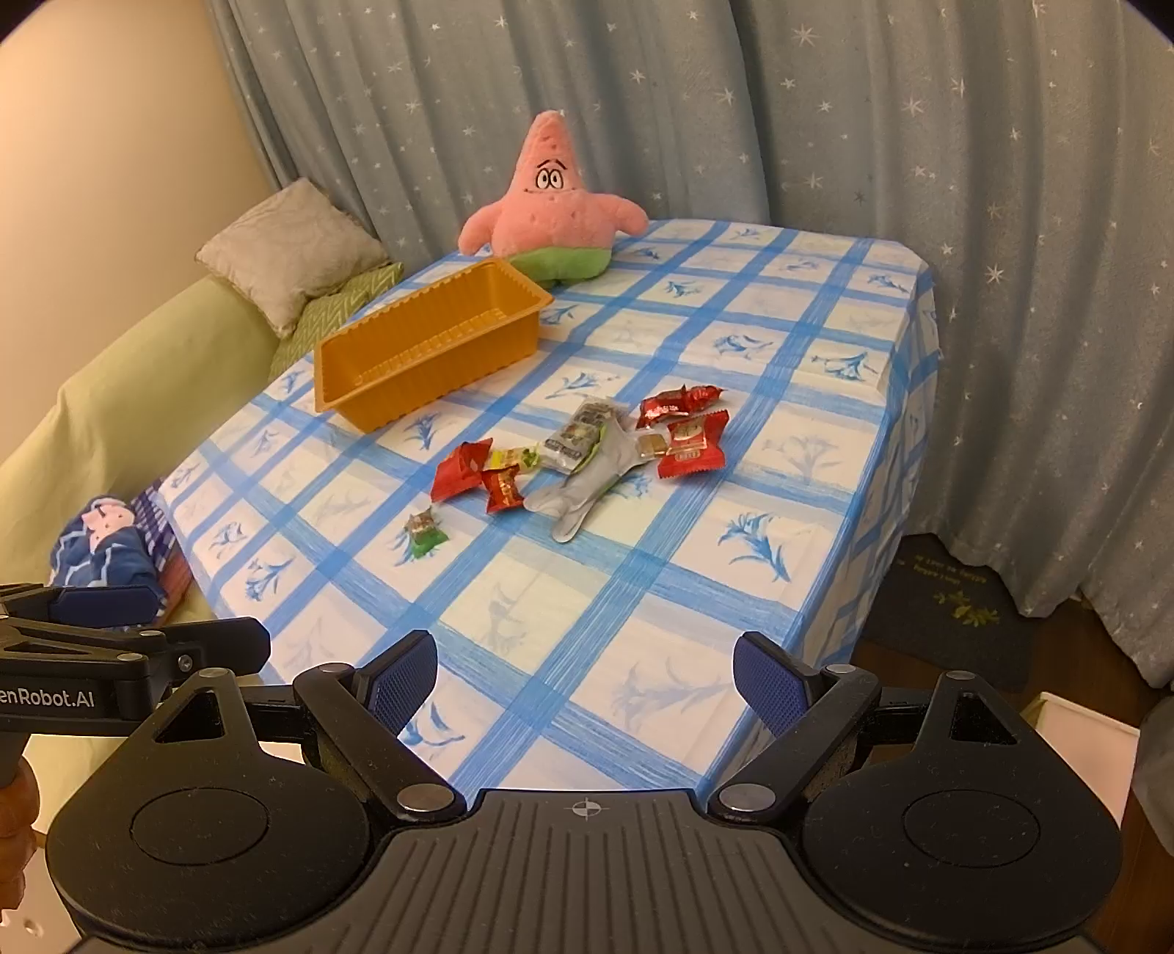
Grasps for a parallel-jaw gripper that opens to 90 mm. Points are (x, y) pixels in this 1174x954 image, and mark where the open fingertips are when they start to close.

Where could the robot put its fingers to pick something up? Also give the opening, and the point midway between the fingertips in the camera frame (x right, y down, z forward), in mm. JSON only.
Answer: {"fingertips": [[663, 447], [732, 455]], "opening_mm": 56, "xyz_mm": [85, -44, 418]}

